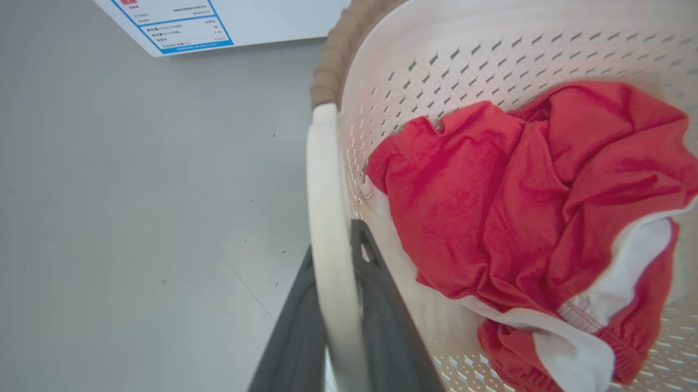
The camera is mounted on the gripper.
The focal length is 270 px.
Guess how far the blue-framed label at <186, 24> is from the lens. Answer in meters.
0.186 meters
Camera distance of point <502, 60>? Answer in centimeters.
16.2 centimeters
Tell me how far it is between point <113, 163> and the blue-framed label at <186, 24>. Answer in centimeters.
13.5 centimeters
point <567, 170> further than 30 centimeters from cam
no
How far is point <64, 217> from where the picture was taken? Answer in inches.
8.7 inches
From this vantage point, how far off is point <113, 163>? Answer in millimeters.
225 millimeters
